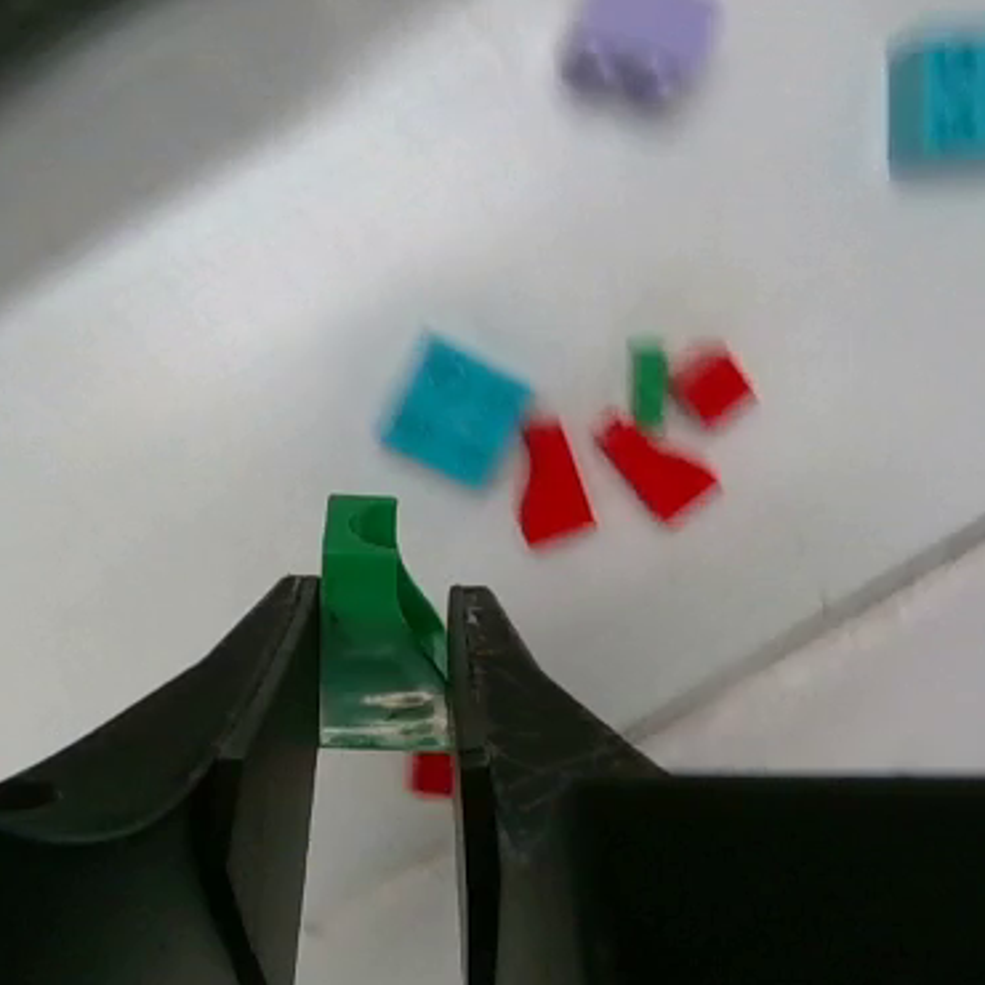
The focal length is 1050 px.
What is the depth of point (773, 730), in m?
0.305
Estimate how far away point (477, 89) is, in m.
0.273
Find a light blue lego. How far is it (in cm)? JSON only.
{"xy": [453, 424], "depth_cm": 26.9}
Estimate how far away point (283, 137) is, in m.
0.273
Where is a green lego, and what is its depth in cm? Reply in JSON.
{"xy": [382, 632], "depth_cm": 15.2}
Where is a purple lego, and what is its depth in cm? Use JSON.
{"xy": [642, 38], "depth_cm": 24.4}
